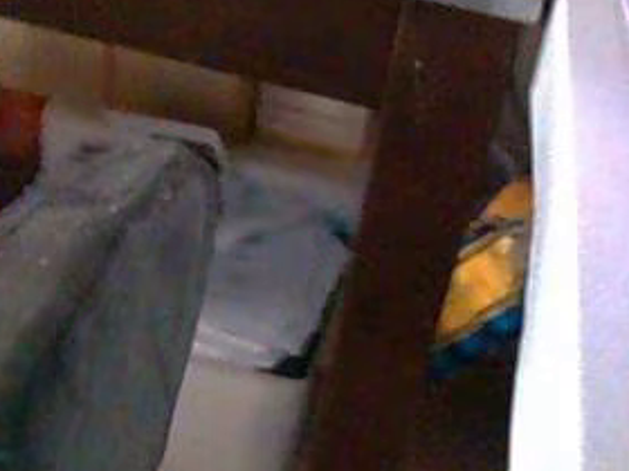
From the camera's viewpoint, the farther of the spot at (358, 75) and the spot at (378, 407) is the spot at (378, 407).
In this image, the depth of the spot at (180, 202) is roughly 8.9 cm.
For the spot at (198, 180) versus the spot at (270, 176), the deeper object is the spot at (270, 176).
